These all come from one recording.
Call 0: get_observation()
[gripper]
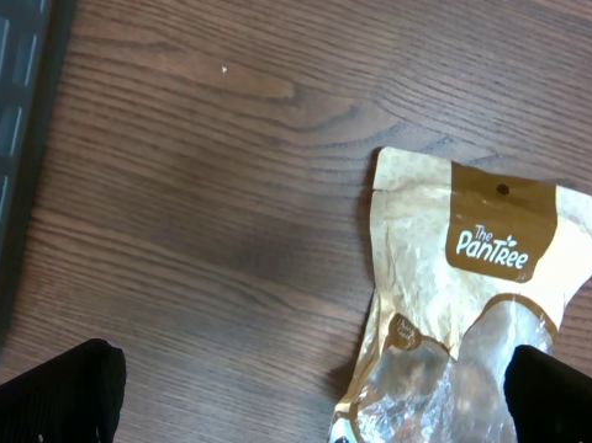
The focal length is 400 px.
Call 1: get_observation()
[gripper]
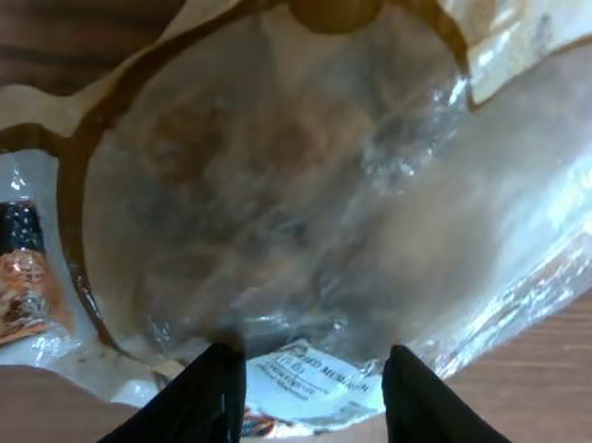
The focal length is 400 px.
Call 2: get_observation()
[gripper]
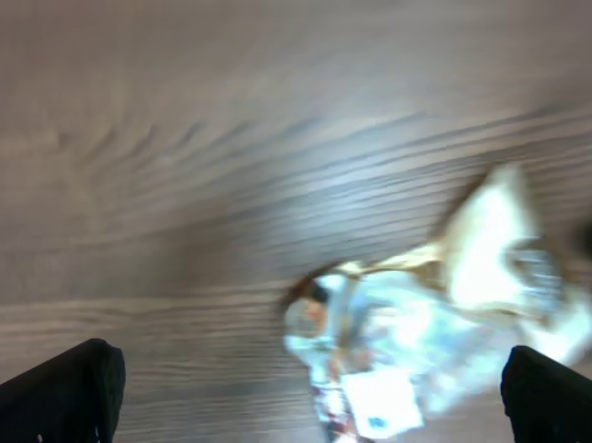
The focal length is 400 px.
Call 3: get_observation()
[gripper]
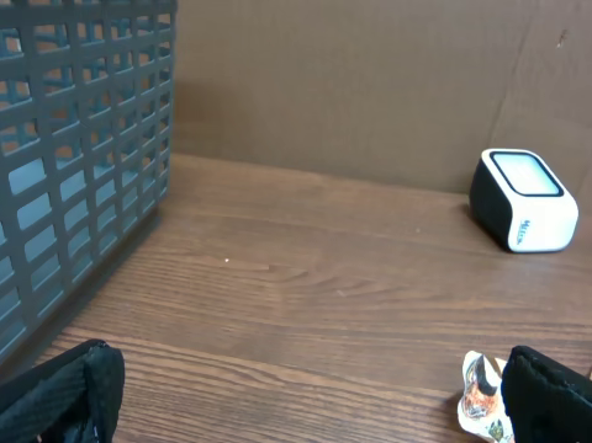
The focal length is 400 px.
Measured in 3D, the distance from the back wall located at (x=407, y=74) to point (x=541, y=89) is 175mm.
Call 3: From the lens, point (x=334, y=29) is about 530mm away.
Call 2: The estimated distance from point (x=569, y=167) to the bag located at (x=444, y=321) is 167mm.
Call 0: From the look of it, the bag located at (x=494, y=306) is 233mm from the camera.
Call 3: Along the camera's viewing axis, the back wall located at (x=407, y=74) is 537mm out.
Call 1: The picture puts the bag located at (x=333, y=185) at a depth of 96mm.
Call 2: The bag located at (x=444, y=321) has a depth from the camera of 269mm.
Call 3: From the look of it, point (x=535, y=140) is 544mm from the camera.
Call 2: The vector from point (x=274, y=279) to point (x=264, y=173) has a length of 81mm.
